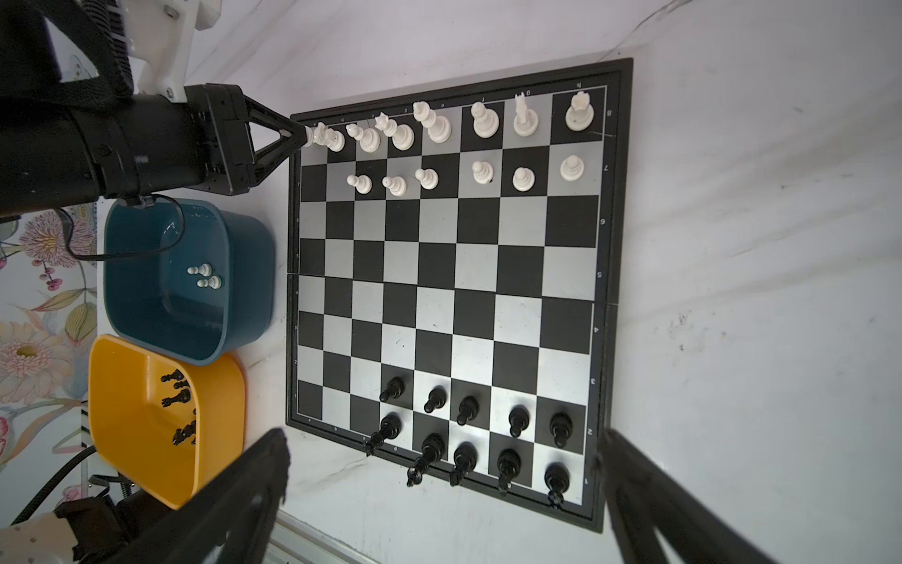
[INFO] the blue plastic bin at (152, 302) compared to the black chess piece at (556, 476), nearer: The black chess piece
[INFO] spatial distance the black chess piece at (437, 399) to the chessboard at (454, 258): 114 mm
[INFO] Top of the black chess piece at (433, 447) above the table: 61 mm
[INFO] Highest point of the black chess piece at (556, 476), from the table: 45 mm
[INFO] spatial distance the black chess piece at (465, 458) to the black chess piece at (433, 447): 29 mm
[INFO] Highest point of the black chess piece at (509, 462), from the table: 45 mm
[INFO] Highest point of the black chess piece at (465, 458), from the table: 51 mm
